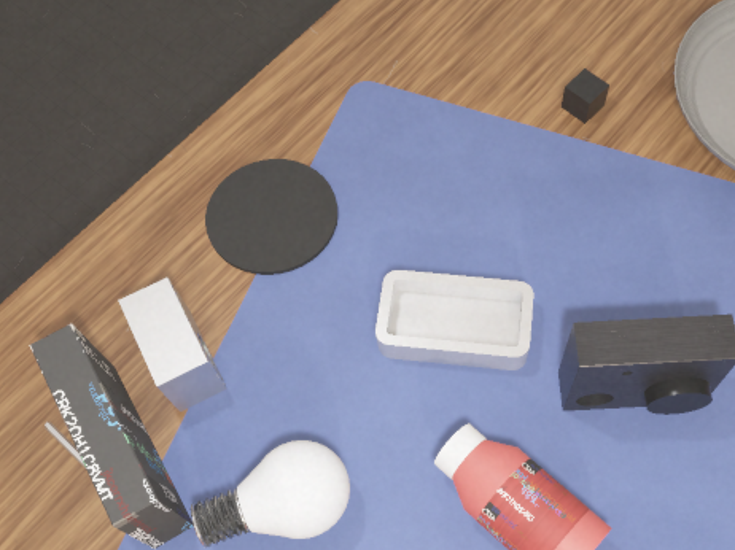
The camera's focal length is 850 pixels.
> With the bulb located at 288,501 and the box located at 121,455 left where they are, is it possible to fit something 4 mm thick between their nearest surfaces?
yes
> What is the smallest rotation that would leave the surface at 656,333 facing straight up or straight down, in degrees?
0
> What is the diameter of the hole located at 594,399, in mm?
22
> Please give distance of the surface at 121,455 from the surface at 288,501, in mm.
88
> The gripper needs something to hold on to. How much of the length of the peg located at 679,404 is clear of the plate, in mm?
9
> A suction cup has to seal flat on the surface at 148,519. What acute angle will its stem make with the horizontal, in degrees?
0
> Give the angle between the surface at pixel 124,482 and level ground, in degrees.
0
